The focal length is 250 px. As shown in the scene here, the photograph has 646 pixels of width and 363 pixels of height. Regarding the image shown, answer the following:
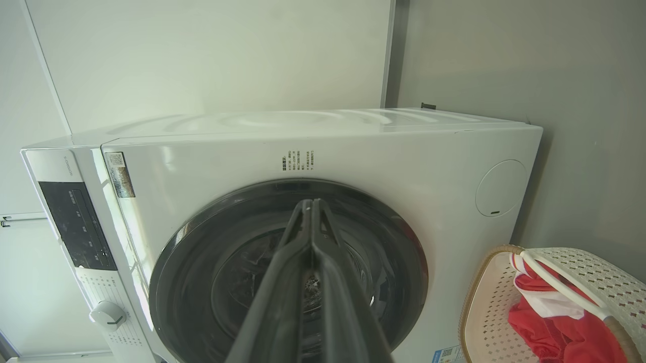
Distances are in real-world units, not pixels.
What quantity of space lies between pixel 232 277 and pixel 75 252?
0.268m

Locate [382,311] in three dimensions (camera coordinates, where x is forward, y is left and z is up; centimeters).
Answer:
(48.9, -11.8, -21.9)

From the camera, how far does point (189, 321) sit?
43.8cm

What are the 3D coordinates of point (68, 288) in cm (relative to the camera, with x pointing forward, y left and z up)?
(103.3, 110.6, -38.1)

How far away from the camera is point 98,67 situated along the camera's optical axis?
2.558 ft

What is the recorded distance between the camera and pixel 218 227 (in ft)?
1.276

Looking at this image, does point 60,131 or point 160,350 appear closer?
point 160,350

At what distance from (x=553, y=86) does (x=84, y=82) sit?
1268 millimetres

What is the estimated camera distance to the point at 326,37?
853mm

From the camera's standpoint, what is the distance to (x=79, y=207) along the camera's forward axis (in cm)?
38.4

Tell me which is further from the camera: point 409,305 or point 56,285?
point 56,285

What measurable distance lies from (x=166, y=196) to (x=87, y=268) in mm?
228

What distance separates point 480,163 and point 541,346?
32.7cm

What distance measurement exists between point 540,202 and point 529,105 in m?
0.192

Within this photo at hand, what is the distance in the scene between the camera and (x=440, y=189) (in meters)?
0.435

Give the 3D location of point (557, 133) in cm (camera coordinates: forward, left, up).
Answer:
(42.7, -41.6, 12.0)

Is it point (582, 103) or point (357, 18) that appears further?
point (357, 18)

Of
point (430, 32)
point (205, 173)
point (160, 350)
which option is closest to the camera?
point (205, 173)

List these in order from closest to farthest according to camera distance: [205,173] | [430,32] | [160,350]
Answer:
[205,173] → [160,350] → [430,32]

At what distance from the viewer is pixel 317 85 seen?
90.7cm

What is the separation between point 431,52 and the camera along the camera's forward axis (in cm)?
78.7

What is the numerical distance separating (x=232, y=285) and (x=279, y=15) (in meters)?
0.842

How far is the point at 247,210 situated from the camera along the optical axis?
0.387 metres
